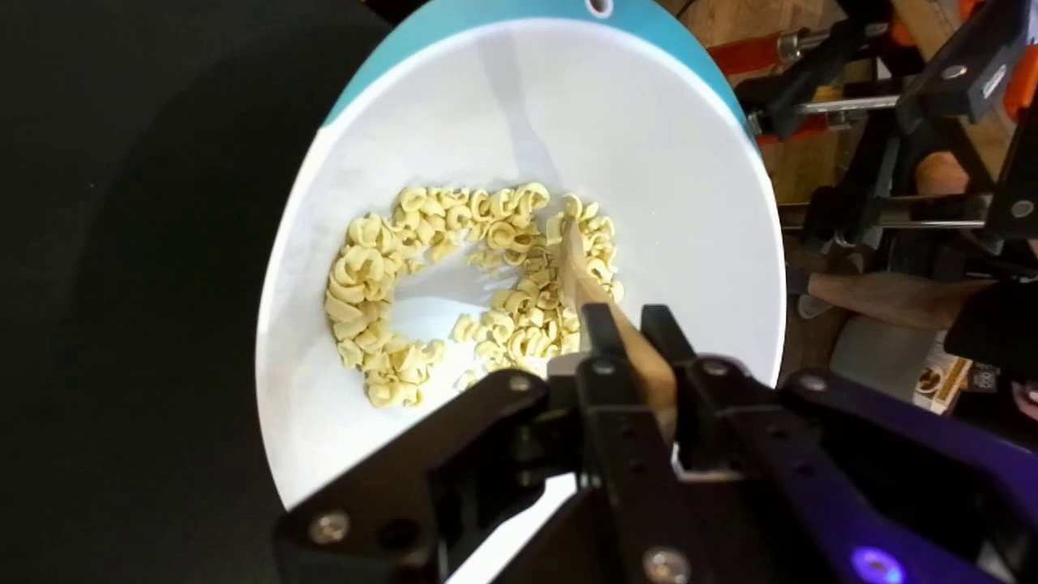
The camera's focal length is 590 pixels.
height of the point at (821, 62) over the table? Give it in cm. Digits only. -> 16.5
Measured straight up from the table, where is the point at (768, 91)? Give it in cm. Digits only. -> 15.8
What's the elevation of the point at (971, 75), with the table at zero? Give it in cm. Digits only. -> 24.8
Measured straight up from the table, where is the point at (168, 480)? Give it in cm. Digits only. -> 0.0
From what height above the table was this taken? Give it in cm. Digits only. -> 38.7
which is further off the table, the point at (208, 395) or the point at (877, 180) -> point at (877, 180)
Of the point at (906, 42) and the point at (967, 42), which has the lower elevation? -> point at (906, 42)
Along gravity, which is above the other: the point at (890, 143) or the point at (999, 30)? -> point at (999, 30)
